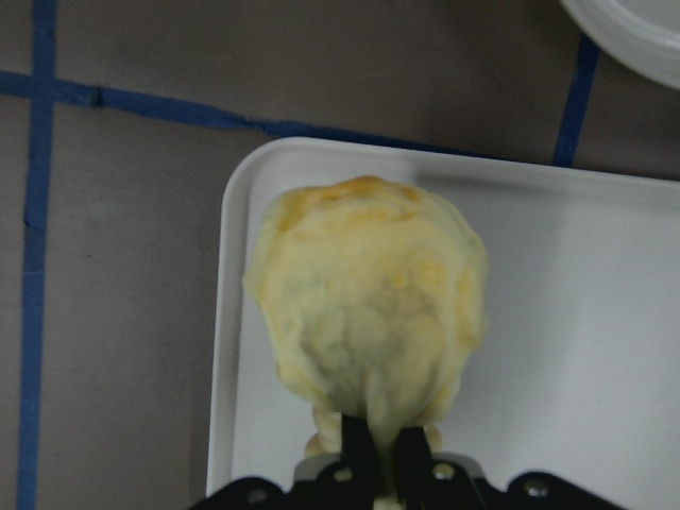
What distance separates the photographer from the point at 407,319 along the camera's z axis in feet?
0.438

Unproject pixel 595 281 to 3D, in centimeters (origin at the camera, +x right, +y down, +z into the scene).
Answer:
(12.1, 1.2, 23.5)

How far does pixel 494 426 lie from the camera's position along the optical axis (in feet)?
0.798

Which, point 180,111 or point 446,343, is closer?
point 446,343

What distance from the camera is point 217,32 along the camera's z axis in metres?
0.208

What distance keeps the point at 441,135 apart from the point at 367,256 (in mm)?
108

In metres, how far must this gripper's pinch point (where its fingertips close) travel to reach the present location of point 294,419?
0.082

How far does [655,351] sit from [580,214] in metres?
0.080

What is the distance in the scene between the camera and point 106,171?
21.5 cm

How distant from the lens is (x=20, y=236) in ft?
0.718

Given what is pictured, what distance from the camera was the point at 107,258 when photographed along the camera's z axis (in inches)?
8.74

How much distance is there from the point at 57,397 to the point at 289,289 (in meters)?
0.164

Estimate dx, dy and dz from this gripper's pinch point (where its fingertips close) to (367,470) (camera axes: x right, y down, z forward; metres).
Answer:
(-0.006, -0.006, -0.043)

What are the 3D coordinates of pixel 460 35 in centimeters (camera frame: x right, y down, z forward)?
(5.1, -9.5, 21.4)

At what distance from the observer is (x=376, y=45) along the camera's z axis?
0.212 meters

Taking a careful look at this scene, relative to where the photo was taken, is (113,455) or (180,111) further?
(113,455)

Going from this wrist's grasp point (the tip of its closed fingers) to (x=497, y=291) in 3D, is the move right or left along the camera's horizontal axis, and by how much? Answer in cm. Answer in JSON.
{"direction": "right", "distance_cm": 6.1}

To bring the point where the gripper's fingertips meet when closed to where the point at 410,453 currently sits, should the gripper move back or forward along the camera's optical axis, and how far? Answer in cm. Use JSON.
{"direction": "back", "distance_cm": 3.5}

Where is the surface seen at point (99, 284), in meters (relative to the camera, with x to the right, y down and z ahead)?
(-0.110, 0.013, 0.224)

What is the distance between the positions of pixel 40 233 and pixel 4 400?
0.084 m

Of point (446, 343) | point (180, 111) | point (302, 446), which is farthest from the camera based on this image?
point (302, 446)

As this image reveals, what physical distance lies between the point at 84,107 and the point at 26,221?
0.057 metres

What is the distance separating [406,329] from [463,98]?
0.128m

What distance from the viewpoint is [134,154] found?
0.214 m

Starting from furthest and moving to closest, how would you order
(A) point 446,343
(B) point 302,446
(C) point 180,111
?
(B) point 302,446, (C) point 180,111, (A) point 446,343

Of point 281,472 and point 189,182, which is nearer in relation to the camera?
point 189,182

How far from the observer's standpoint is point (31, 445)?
237mm
